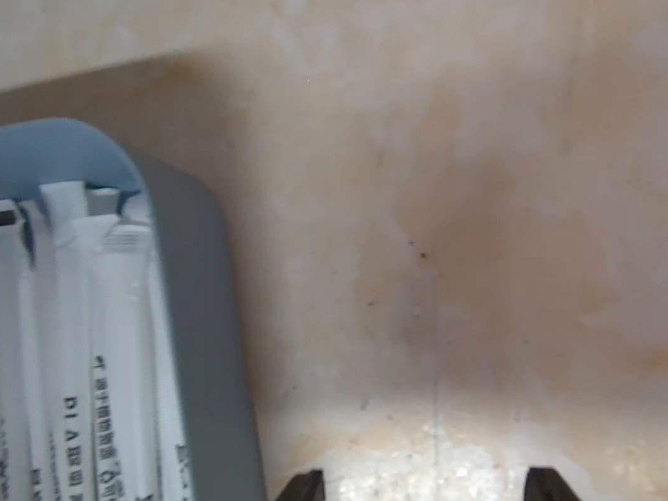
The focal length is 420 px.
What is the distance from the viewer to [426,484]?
13.7cm

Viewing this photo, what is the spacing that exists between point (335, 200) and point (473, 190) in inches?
1.84

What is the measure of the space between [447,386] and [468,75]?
0.312ft

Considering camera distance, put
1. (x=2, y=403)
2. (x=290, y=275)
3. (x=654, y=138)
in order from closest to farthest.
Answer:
(x=654, y=138), (x=290, y=275), (x=2, y=403)

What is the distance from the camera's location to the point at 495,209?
13.0 centimetres

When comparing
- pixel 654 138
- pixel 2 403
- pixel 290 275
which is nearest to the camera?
pixel 654 138

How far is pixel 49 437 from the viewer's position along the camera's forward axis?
0.570ft

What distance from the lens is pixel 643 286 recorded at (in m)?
0.114

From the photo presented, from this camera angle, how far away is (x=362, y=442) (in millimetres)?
144

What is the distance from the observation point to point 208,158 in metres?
0.163

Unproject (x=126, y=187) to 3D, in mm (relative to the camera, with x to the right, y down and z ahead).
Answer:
(-70, -20, 167)

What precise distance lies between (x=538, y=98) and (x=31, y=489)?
8.70 inches

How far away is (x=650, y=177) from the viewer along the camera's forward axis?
0.374 feet

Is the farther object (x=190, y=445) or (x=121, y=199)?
(x=121, y=199)

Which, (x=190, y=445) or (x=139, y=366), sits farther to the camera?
(x=139, y=366)

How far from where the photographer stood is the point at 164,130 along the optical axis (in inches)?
6.64

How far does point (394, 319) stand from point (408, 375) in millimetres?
18

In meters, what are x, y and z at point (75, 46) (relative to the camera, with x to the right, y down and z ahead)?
(-0.091, -0.069, 0.180)

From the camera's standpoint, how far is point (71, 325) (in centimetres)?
16.9

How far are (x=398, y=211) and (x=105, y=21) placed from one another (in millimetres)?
126

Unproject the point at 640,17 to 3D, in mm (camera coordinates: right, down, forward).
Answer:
(93, -66, 115)

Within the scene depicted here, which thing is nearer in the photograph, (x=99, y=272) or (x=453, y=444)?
(x=453, y=444)

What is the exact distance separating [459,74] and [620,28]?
5.0 cm
